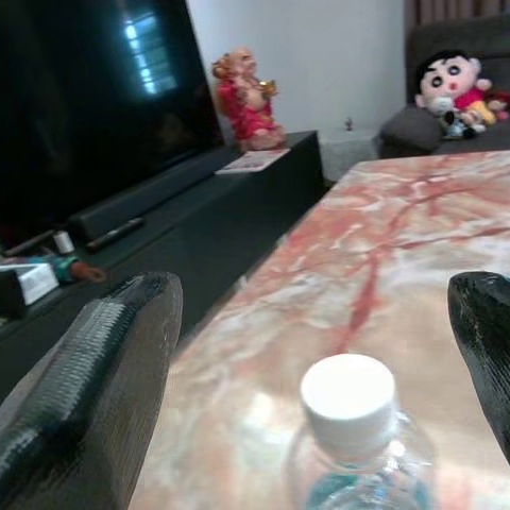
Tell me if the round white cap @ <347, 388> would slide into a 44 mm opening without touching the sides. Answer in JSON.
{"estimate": true}
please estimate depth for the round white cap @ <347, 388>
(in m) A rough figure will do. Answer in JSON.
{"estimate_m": 0.13}
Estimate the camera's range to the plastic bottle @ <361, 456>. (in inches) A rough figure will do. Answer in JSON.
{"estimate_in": 5}
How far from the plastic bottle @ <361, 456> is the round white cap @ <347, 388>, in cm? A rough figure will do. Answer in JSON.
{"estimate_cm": 2}
